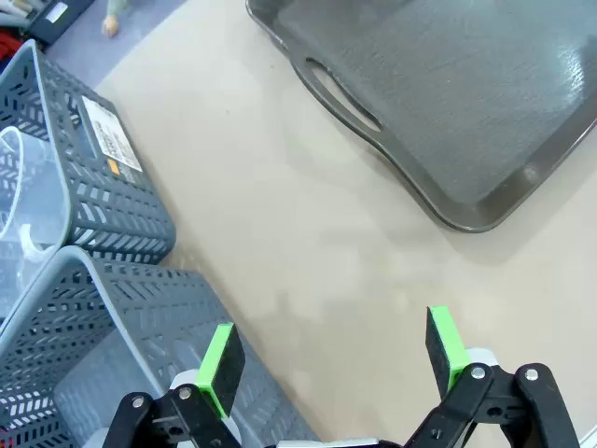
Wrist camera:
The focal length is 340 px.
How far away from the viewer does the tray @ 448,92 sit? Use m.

0.234

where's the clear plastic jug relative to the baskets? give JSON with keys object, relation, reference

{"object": "clear plastic jug", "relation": "in", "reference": "the grey basket with the white label"}

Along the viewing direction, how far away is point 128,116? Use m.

0.308

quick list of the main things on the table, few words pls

dark tray, two grey plastic baskets, clear plastic jug

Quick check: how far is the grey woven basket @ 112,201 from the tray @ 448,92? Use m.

0.261

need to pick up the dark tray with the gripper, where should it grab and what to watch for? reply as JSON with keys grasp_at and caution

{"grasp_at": "the rim at the cut-out handle, one finger through the slot", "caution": "keep it level, it's wide and may tip when held from one side"}

